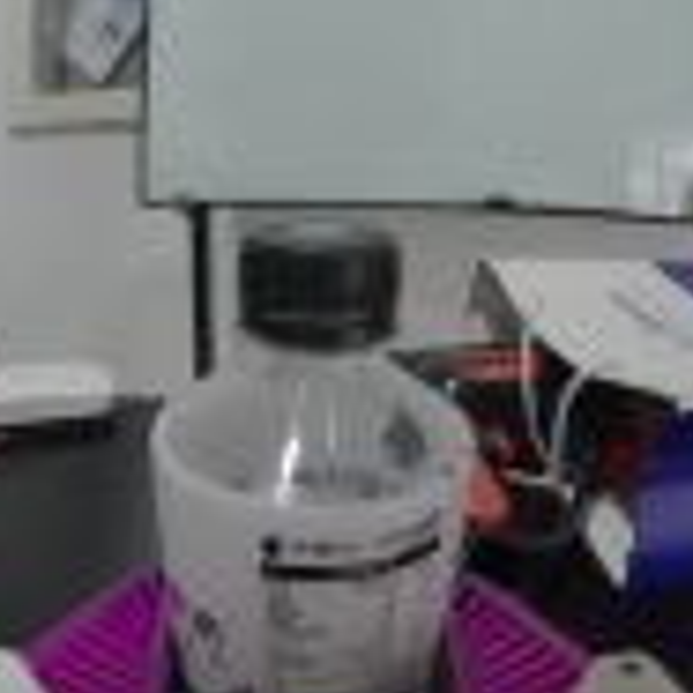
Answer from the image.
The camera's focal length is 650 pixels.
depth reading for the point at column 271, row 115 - 69.7 centimeters
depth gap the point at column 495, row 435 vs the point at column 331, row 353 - 26.5 centimeters
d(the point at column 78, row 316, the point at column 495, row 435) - 102.7 centimeters
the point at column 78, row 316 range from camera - 119.7 centimeters
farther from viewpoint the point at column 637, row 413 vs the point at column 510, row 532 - The point at column 637, row 413
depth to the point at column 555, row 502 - 36.5 centimeters
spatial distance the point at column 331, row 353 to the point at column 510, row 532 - 19.7 centimeters
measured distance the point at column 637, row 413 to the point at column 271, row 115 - 51.6 centimeters
